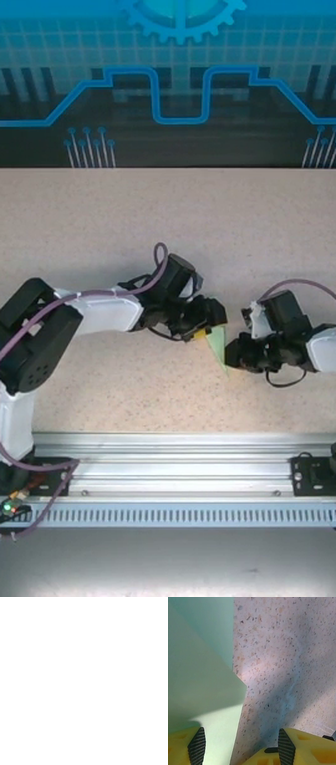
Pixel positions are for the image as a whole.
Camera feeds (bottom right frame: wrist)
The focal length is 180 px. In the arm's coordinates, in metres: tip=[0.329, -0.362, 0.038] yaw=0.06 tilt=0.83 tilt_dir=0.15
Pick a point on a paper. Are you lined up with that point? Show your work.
Paper: at (175, 651)
Going straight down, the gripper lands at: (220, 721)
Error right in the image ≈ -0.018 m
Error up in the image ≈ 0.045 m
Image right, in the arm's axes = (cos(yaw), sin(yaw)) = (cos(0.06), sin(0.06)) = (0.998, 0.060)
Image up, in the arm's axes = (-sin(yaw), cos(yaw)) = (-0.060, 0.998)
Move = error right * image right + error up * image up = -0.018 * (0.998, 0.060) + 0.045 * (-0.060, 0.998) = (-0.021, 0.044) m
Target = tip + move = (0.329, -0.362) + (-0.021, 0.044) = (0.308, -0.318) m
Length of the move = sqrt((-0.021)^2 + 0.044^2) = 0.049 m
Lined up (within 0.02 m)? 0.049 >= 0.02, so no
